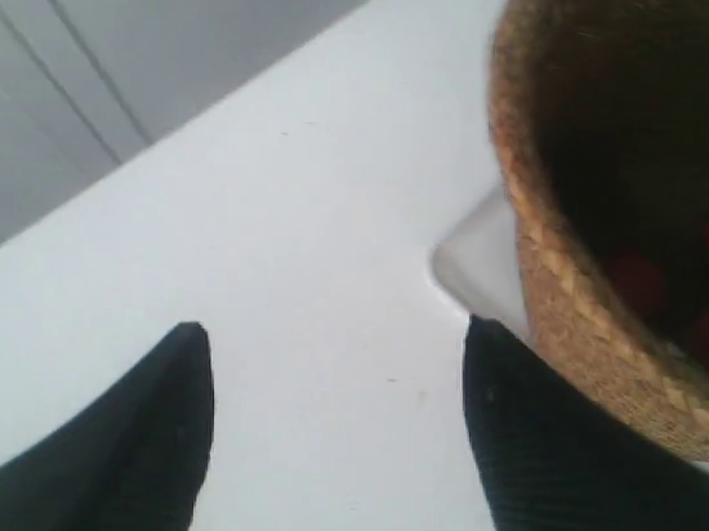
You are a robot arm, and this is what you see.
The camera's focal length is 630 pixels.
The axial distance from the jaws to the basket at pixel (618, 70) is 10.8 inches.
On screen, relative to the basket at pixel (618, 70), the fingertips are lower.
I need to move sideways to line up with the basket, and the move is 6.6 inches to the right.
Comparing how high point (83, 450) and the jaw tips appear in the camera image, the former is lower.
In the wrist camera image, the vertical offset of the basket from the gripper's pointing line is 0.4 inches up.
